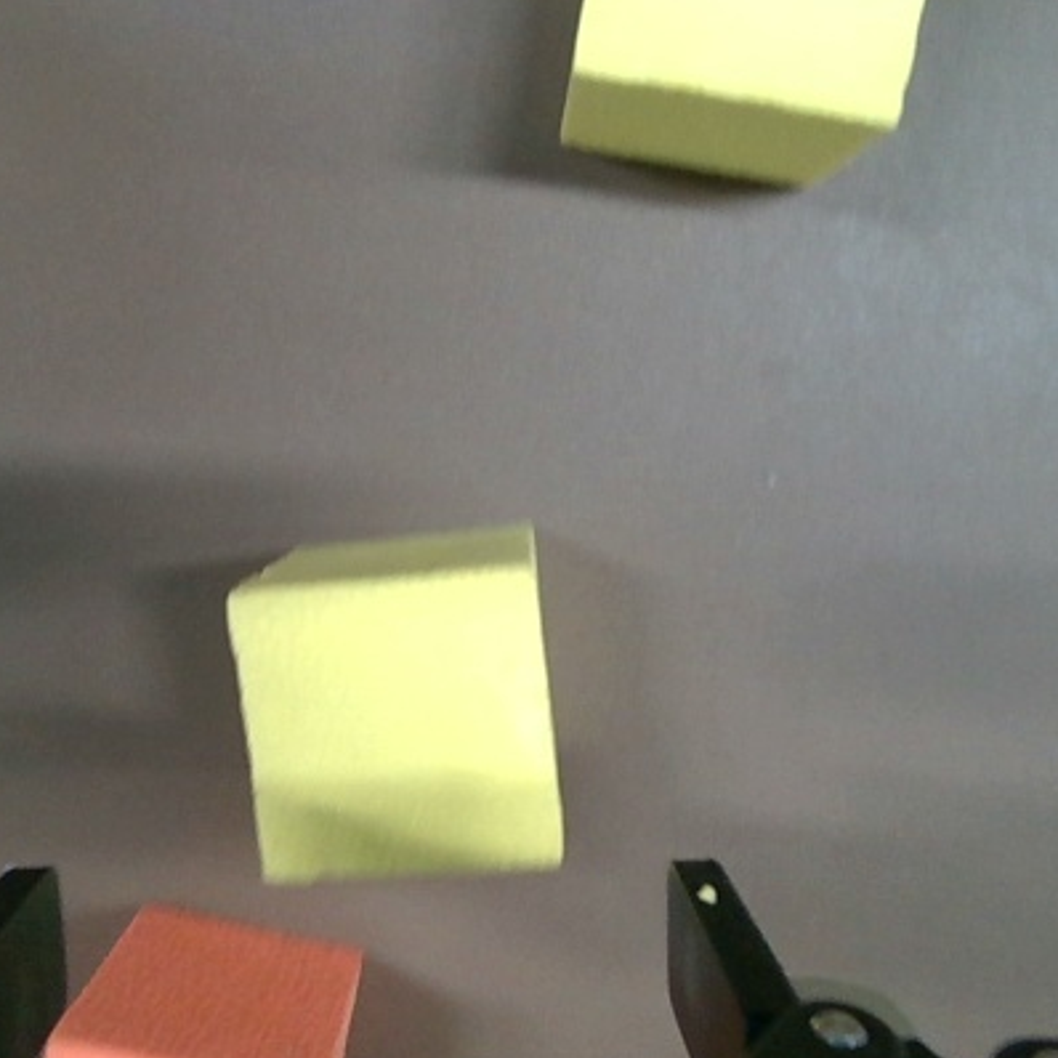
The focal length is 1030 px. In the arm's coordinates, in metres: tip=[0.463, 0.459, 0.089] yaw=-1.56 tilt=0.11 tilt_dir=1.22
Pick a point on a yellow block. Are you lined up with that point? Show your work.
Yellow block: at (397, 705)
Spot straight below the gripper: (396, 801)
Error right in the image ≈ 0.000 m
Error up in the image ≈ 0.019 m
Image right, in the arm's axes = (cos(yaw), sin(yaw)) = (cos(-1.56), sin(-1.56)) = (0.011, -1.000)
Image up, in the arm's axes = (-sin(yaw), cos(yaw)) = (1.000, 0.011)
Move = error right × image right + error up × image up = 0.000 × (0.011, -1.000) + 0.019 × (1.000, 0.011) = (0.019, 0.000) m
Target = tip + move = (0.463, 0.459) + (0.019, 0.000) = (0.482, 0.459) m
Length of the move = √(0.019² + 0.000²) = 0.019 m
Lined up (within 0.02 m)? 0.019 < 0.02, so yes
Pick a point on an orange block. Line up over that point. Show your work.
Orange block: at (206, 1024)
Spot straight below the gripper: (396, 801)
Error right in the image ≈ -0.046 m
Error up in the image ≈ -0.060 m
Image right, in the arm's axes = (cos(yaw), sin(yaw)) = (cos(-1.56), sin(-1.56)) = (0.011, -1.000)
Image up, in the arm's axes = (-sin(yaw), cos(yaw)) = (1.000, 0.011)
Move = error right × image right + error up × image up = -0.046 × (0.011, -1.000) + (-0.060) × (1.000, 0.011) = (-0.061, 0.045) m
Target = tip + move = (0.463, 0.459) + (-0.061, 0.045) = (0.402, 0.504) m
Length of the move = √((-0.061)² + 0.045²) = 0.076 m
Lined up already (within 0.02 m)? 0.076 ≥ 0.02, so no
